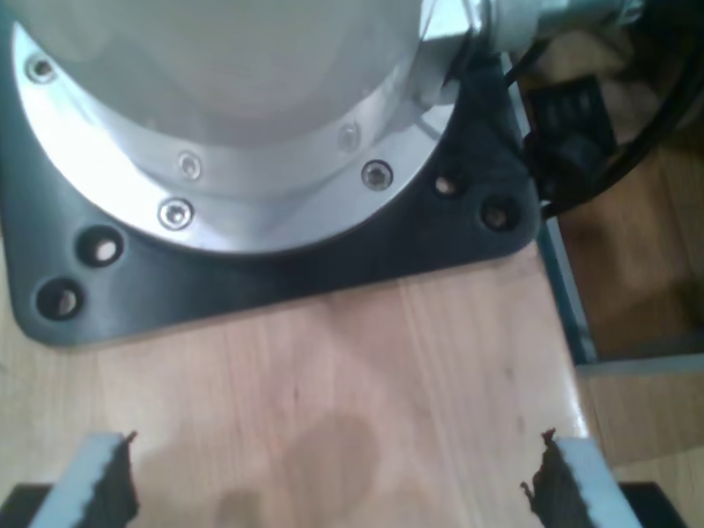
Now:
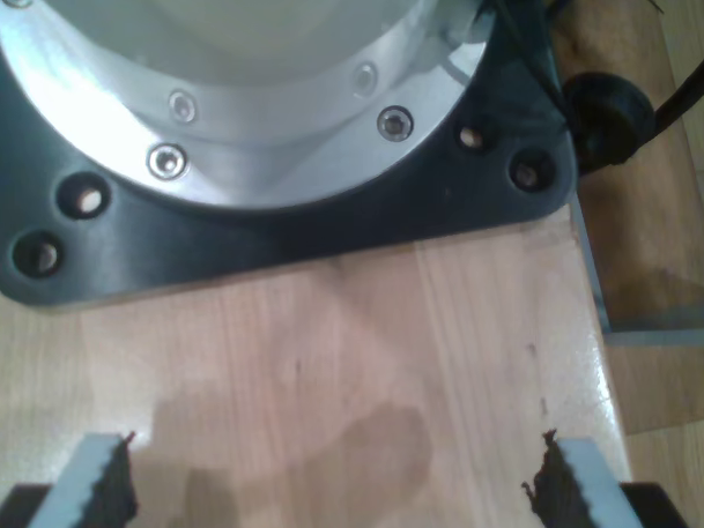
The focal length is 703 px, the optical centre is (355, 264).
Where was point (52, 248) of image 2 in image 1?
[71, 294]
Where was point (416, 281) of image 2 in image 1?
[401, 313]
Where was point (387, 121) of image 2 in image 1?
[370, 174]
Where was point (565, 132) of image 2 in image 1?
[528, 178]
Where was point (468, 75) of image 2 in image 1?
[440, 132]
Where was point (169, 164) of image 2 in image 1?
[177, 216]
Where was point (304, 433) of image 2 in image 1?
[303, 456]
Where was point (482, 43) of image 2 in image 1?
[451, 104]
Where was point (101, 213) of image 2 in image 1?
[115, 261]
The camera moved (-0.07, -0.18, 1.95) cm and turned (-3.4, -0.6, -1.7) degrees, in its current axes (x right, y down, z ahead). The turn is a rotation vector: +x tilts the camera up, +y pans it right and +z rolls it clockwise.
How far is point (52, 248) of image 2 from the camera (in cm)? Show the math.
In image 1: (71, 294)
Lens distortion: small
With the camera's turn undone = (71, 294) rotated by (3.4, 0.6, 1.7) degrees = (80, 244)
Disparity in x = 80 − 52 = 28 px
Pixels from centre = 80 − 355 = -275 px
Depth = (focal length × move right − pixels from centre × move ahead) ÷ disparity = (703 × (-0.07) − (-275) × 1.95) ÷ 28 = (-49.21 − (-536.25)) ÷ 28 = 487.04 ÷ 28 = 17.4 cm
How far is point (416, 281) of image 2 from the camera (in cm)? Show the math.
In image 1: (401, 313)
Lens distortion: small
With the camera's turn undone = (401, 313) rotated by (3.4, 0.6, 1.7) degrees = (407, 273)
Disparity in x = 407 − 416 = -9 px, too small to triangulate
Estimated depth ≈ 18.0 cm
